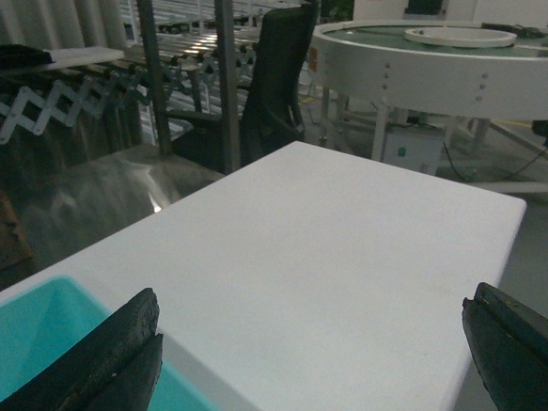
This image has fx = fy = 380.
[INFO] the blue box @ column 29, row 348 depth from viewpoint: 0.333 m.
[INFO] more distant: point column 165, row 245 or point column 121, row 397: Point column 165, row 245.
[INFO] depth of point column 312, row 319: 0.431 m.
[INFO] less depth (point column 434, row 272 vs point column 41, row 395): Point column 41, row 395.
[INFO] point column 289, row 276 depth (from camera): 0.497 m.
